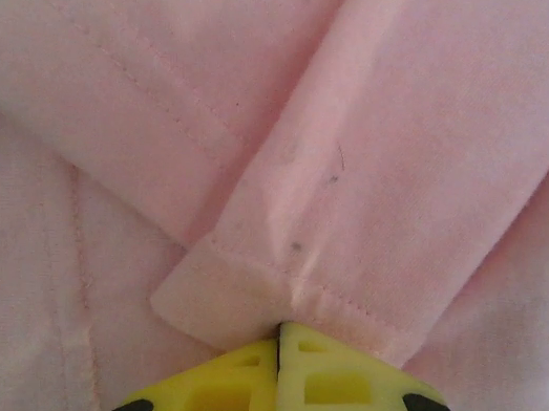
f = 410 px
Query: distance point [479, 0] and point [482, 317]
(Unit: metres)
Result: A straight line from point [479, 0] to point [482, 317] would be 0.073 metres long.
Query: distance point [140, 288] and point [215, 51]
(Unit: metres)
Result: A straight line from point [140, 288] to point [215, 51] would be 0.052 metres long.
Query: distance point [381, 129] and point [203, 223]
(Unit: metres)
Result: A straight line from point [381, 129] to point [203, 223] would be 0.044 metres long.
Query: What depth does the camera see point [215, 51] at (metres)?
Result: The camera is separated from point [215, 51] by 0.082 metres.
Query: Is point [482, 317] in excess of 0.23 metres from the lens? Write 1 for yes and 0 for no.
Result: 0
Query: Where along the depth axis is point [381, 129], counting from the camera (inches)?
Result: Looking through the camera, point [381, 129] is about 3.5 inches away.
